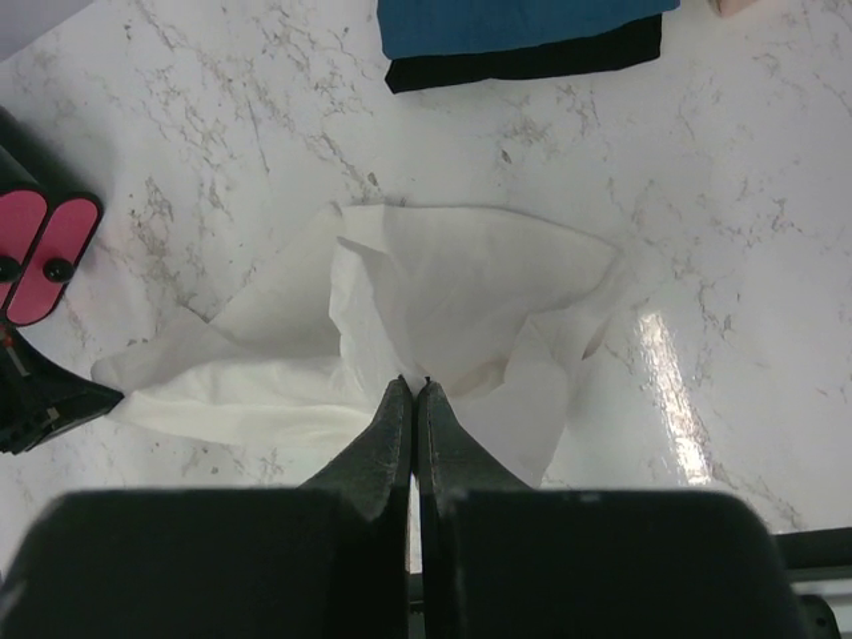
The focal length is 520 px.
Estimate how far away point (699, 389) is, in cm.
41.9
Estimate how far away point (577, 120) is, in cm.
43.7
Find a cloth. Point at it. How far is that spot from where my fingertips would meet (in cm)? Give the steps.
Where the fingertips would meet: pixel (416, 393), depth ≈ 14.9 cm
Cloth: pixel (631, 45), depth ≈ 40.3 cm
Forward = object depth − fingertip depth = 40.3 − 14.9 = 25.4 cm
Right of the fingertips ≈ 16.5 cm
Down from the fingertips ≈ -23.6 cm
Total distance = √(forward² + right² + down²) = √(25.4² + 16.5² + (-23.6)²) = 38.4 cm
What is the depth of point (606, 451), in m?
0.447
